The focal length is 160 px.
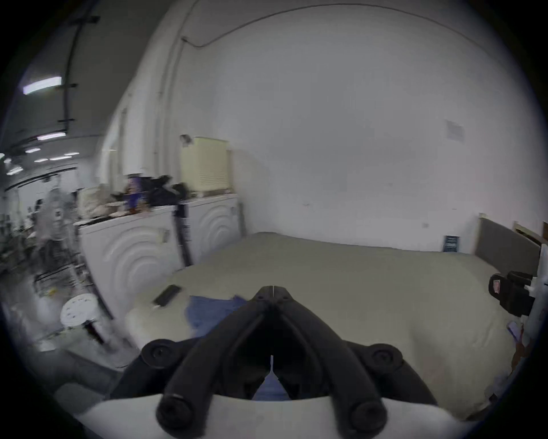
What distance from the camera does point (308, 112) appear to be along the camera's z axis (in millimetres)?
1090

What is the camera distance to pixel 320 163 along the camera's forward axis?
45.33 inches

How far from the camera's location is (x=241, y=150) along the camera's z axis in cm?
141.7

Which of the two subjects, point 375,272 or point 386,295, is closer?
point 386,295

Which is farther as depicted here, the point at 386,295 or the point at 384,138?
the point at 384,138

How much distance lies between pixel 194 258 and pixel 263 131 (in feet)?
3.812

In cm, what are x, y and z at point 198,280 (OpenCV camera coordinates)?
(-35.8, 28.6, 67.9)

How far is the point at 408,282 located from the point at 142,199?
1.403 meters

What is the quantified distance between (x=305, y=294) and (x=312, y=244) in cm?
58.0

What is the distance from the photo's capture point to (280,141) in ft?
4.082

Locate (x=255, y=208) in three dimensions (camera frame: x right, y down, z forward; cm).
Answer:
(-17.3, -10.6, 148.3)

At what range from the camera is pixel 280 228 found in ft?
4.641

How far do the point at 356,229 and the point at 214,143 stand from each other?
133.9cm

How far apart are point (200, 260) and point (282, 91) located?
1.509 meters

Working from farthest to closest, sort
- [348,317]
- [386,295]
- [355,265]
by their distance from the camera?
[355,265] > [386,295] > [348,317]

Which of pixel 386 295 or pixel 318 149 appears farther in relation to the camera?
pixel 318 149

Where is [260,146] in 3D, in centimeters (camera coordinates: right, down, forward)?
(-12.5, -64.8, 133.2)

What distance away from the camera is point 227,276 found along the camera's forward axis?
734 mm

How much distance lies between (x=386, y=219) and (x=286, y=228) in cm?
81.4

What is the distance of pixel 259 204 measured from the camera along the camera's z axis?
4.776ft

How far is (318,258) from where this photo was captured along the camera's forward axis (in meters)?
0.914

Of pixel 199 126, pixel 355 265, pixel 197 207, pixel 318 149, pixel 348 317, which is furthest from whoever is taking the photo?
pixel 199 126

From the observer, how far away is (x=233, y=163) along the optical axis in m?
1.484
